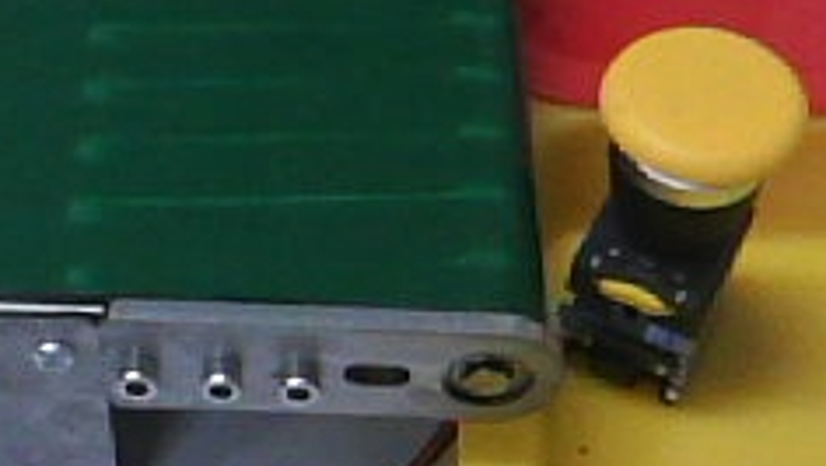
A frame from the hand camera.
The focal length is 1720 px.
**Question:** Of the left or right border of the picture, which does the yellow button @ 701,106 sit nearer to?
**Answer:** right

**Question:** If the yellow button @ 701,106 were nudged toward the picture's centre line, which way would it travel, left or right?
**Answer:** left

